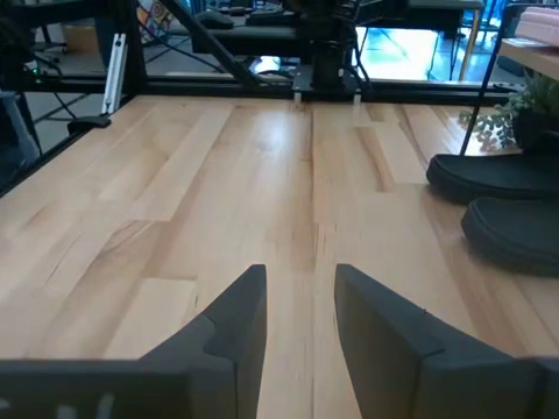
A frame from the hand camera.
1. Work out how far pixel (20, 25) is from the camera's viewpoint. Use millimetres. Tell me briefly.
Approximately 722 mm.
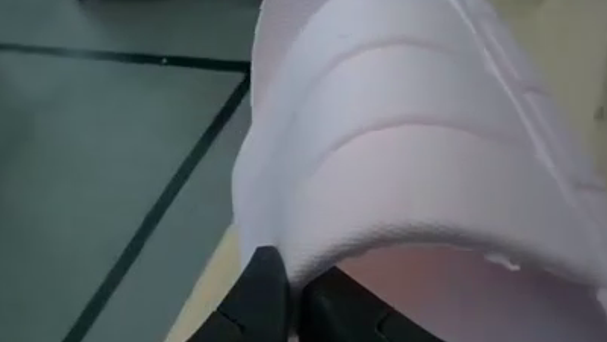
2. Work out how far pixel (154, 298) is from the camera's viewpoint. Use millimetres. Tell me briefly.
Approximately 1534 mm.
